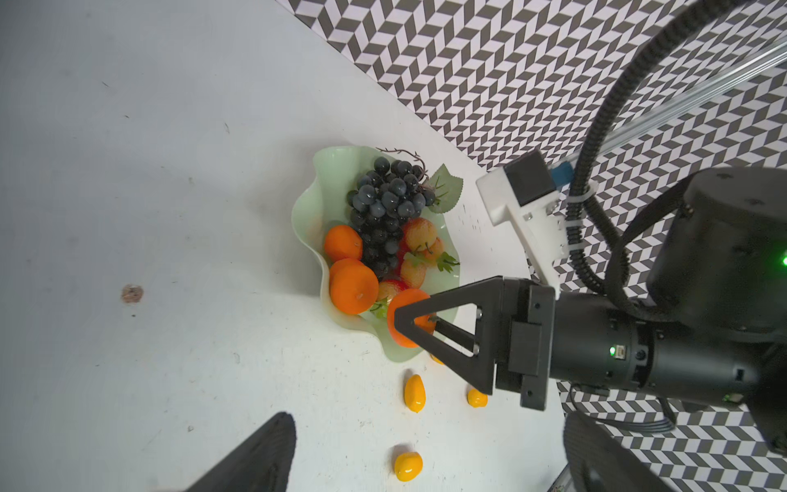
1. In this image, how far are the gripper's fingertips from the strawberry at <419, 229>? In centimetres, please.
approximately 24.4 centimetres
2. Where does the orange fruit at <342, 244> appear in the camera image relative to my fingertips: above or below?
above
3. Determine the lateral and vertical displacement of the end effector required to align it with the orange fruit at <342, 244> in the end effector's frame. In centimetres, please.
left: 7.3 centimetres, then down: 2.7 centimetres
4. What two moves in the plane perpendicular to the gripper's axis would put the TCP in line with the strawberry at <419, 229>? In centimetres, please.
right: 0.7 centimetres, then down: 2.8 centimetres
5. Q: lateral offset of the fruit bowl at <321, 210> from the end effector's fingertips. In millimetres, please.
left: 90 millimetres
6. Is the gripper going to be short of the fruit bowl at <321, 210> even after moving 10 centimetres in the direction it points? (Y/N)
Y
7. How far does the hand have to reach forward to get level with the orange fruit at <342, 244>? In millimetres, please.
approximately 198 millimetres
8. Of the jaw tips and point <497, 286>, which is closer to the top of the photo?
point <497, 286>
